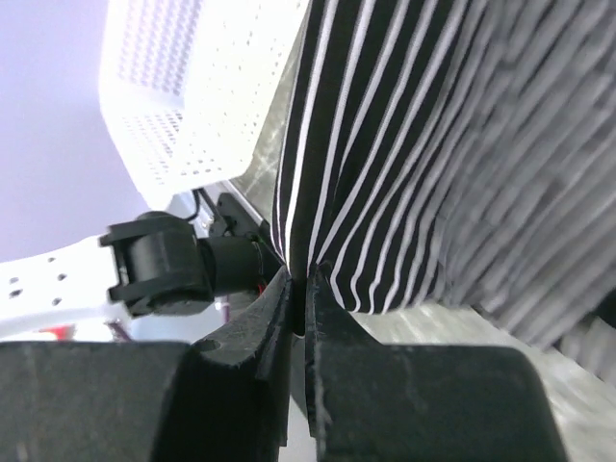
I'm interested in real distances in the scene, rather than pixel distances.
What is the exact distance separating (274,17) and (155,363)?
355mm

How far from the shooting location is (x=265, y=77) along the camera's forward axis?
363 mm

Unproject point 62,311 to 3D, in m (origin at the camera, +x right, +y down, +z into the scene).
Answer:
(-0.186, 0.060, 0.274)

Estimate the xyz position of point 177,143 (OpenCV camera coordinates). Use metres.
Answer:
(-0.116, -0.071, 0.315)

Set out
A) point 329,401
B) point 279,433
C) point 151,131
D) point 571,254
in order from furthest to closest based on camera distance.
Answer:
point 151,131
point 571,254
point 279,433
point 329,401

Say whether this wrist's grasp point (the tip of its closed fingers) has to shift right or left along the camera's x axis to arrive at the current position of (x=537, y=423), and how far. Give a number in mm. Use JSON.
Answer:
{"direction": "right", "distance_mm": 23}

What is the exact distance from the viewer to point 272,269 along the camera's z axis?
39.0cm

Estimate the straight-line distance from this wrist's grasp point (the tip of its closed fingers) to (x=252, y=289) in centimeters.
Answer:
26.0

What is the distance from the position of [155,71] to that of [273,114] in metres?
0.21

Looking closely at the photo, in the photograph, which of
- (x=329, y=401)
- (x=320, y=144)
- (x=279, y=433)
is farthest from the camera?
(x=320, y=144)

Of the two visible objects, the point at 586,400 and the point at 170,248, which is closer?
the point at 586,400

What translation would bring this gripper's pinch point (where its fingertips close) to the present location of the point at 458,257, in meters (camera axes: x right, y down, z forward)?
(0.097, 0.000, 0.092)

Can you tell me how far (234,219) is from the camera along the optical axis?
1.438 ft

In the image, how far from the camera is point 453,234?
0.24 metres

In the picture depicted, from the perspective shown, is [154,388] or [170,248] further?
[170,248]

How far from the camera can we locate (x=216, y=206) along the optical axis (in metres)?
0.47

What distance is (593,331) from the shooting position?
196mm

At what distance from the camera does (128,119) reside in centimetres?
47.6

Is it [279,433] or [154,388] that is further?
[279,433]

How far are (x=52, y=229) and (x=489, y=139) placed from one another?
24.06 inches

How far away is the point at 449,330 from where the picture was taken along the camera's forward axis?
0.852ft

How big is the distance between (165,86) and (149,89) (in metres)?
0.02

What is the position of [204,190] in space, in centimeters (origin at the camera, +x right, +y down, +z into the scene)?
(-14.7, -5.2, 50.0)

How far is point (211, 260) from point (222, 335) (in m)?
0.29

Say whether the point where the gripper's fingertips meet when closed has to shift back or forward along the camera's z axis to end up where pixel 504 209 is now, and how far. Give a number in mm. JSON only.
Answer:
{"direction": "forward", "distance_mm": 69}

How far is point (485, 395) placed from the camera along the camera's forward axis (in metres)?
0.03

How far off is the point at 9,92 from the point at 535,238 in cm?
56.0
